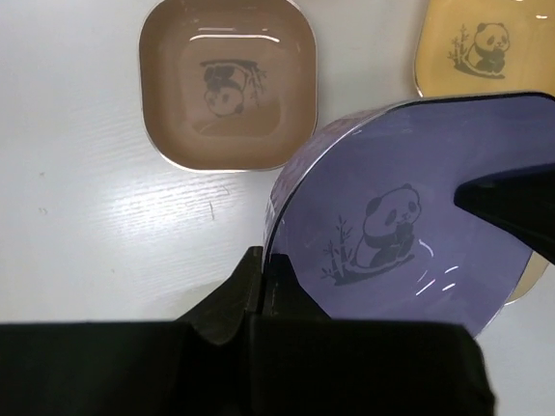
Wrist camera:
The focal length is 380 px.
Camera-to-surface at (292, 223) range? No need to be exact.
16 centimeters
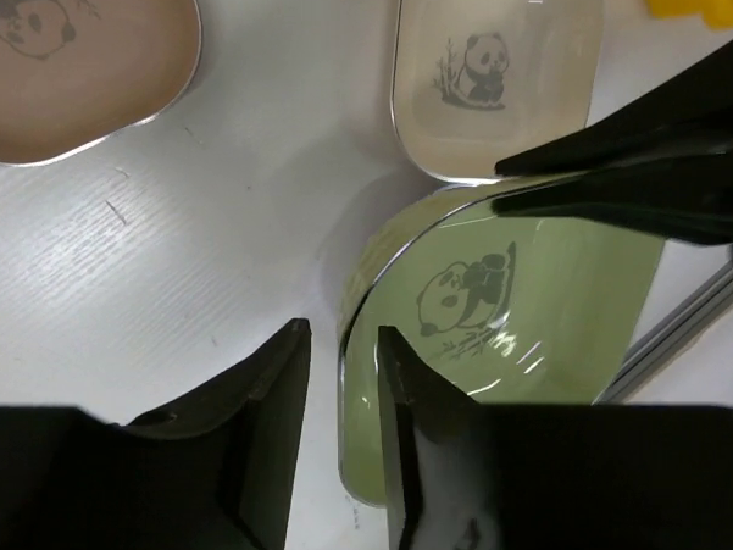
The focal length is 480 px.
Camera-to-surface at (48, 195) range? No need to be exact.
27 centimeters
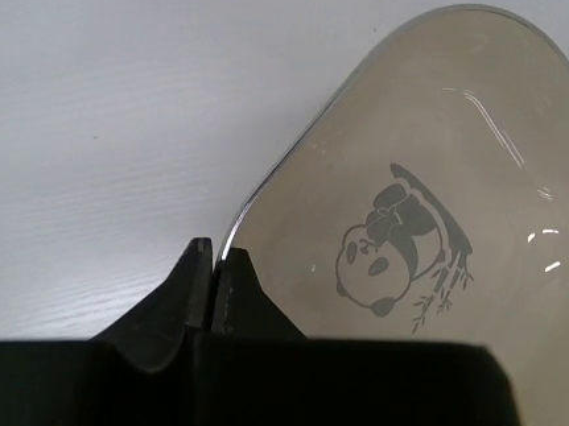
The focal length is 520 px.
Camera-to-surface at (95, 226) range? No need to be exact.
28 centimeters
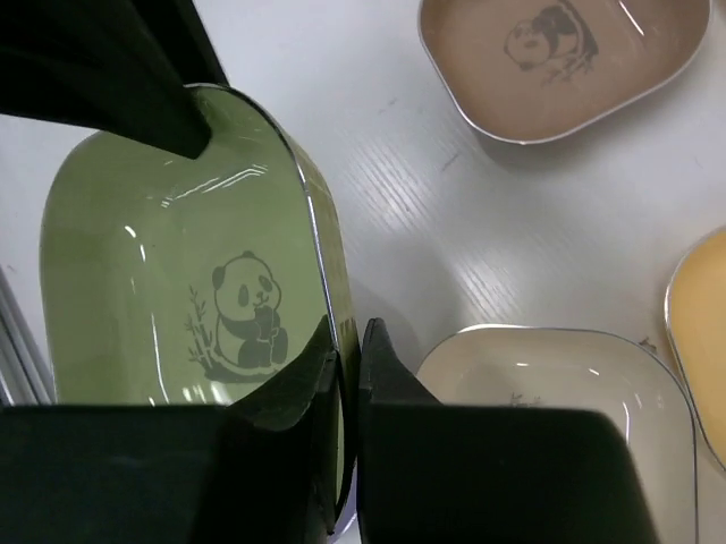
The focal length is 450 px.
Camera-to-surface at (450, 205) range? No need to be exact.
30 centimeters
